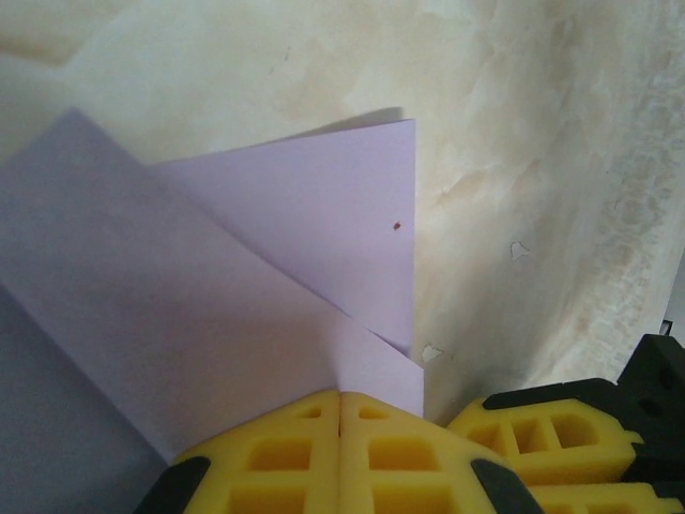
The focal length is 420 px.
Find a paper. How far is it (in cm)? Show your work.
Position in the image: (196, 337)
Edges: (121, 411), (244, 246)
Span in the image = sqrt((244 - 121)^2 + (411 - 246)^2) = 206 px
True span: about 3.0 cm
Distance = focal length * true span / span in the image = 420 * 3.0 / 206 = 6.1 cm
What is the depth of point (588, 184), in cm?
17.8
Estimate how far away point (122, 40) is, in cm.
4.9
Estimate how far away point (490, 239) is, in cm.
12.7
